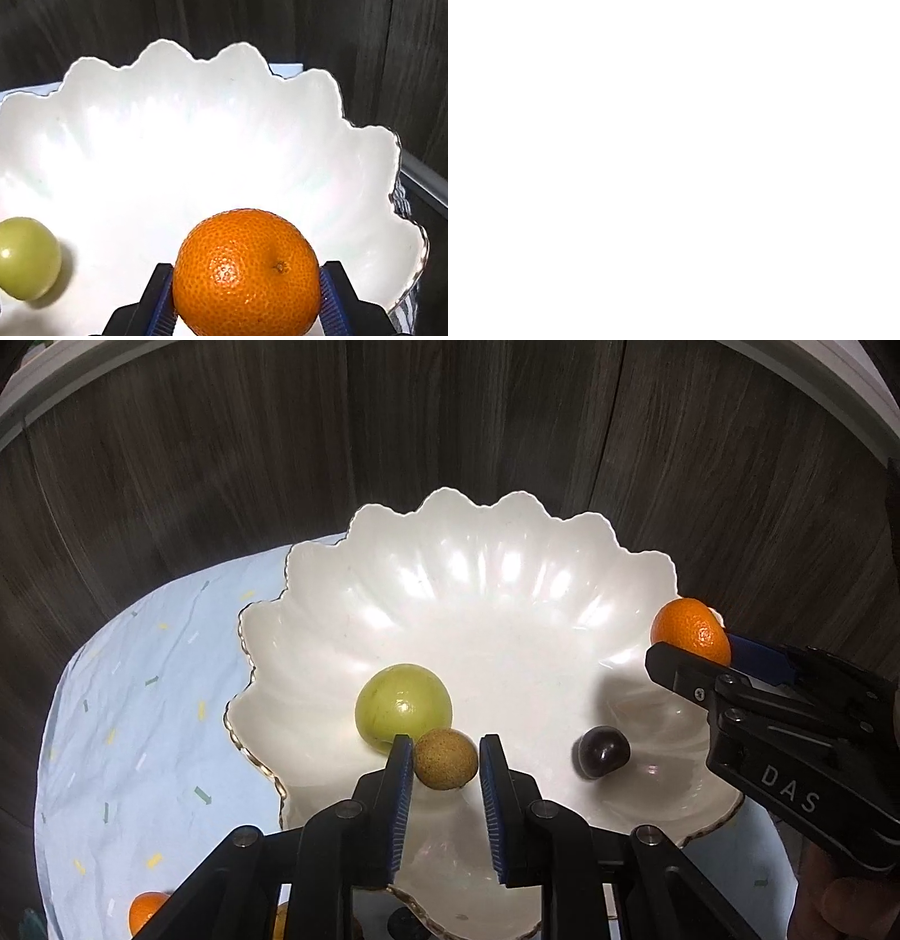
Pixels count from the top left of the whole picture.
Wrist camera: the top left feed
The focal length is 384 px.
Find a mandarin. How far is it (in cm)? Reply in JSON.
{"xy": [247, 281], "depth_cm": 9.8}
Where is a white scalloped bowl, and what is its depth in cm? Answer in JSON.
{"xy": [143, 129], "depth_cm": 27.1}
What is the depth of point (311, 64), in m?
0.384
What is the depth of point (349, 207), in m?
0.185
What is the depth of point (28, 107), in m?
0.245
